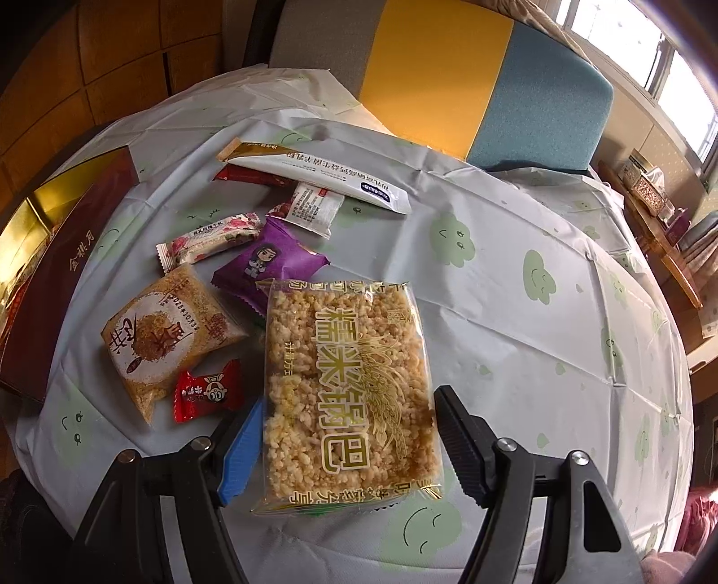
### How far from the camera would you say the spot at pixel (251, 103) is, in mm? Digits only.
351

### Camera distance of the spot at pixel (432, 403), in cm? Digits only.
11

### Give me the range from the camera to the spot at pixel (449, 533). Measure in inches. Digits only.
4

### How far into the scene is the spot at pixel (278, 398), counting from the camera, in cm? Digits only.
10

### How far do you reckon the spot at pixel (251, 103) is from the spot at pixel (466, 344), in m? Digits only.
0.49

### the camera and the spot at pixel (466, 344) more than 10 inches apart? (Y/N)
N.

